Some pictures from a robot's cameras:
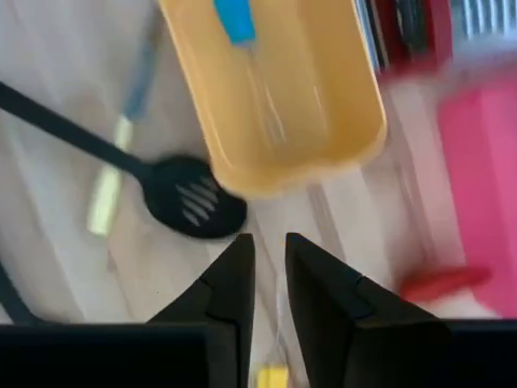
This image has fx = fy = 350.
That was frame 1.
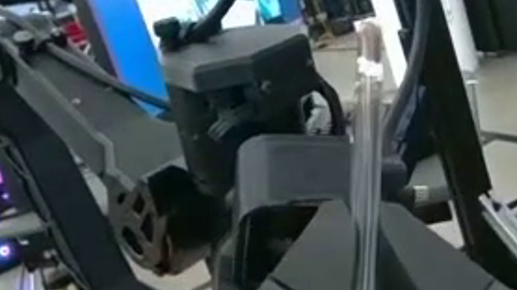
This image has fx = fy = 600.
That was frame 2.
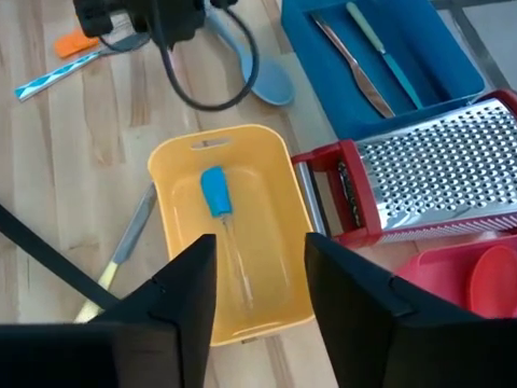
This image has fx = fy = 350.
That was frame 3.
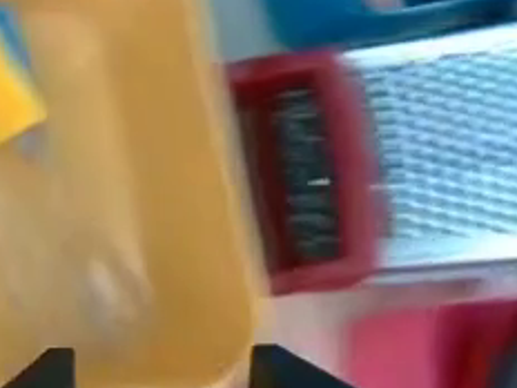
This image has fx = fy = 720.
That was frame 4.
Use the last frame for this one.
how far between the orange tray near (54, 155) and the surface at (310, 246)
Best guess: 13.2 centimeters.
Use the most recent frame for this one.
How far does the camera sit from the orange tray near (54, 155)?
34.5 centimeters or so.
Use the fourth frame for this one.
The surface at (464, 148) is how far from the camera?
It's roughly 36.3 centimeters from the lens.
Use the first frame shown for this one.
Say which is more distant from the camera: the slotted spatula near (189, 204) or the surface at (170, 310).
That's the slotted spatula near (189, 204).
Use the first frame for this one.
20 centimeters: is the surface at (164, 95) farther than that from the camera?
yes
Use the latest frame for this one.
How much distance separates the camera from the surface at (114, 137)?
The surface at (114, 137) sits about 36.2 centimeters away.
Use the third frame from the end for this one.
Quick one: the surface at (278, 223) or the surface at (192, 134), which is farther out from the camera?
I think the surface at (192, 134).
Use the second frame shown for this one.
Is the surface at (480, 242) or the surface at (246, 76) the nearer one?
The surface at (246, 76) is in front.
